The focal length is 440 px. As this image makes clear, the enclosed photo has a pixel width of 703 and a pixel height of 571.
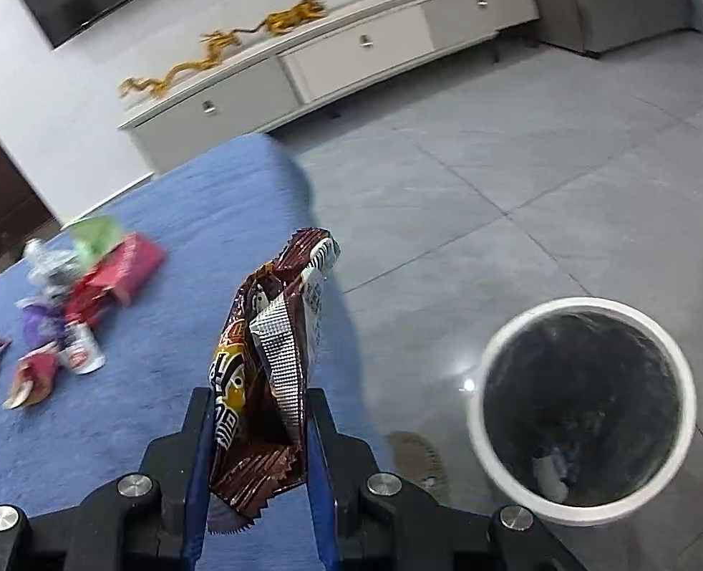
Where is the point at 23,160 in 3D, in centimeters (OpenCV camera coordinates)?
(-142.5, -58.2, 149.9)

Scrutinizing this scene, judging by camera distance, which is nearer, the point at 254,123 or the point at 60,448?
the point at 60,448

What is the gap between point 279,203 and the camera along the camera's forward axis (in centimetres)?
38.6

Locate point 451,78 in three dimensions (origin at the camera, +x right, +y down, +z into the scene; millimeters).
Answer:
(459, -862, 1692)

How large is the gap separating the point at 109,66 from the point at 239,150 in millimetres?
1425

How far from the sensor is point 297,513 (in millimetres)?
180

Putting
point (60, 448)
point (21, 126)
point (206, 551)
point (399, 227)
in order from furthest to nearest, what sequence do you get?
1. point (21, 126)
2. point (399, 227)
3. point (60, 448)
4. point (206, 551)

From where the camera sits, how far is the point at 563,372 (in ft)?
1.64

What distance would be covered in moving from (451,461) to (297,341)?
2.006 ft

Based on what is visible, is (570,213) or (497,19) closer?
(570,213)

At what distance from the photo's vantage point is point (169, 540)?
0.209 ft

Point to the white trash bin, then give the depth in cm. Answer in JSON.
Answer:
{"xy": [587, 408], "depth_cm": 52.2}

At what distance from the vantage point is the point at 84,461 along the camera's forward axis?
234 millimetres

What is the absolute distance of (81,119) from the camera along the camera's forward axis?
4.947 ft

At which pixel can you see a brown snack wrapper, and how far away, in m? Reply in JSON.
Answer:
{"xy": [272, 358], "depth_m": 0.111}

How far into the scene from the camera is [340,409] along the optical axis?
0.729 feet

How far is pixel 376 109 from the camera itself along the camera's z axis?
5.493 feet

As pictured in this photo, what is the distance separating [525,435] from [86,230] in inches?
22.54
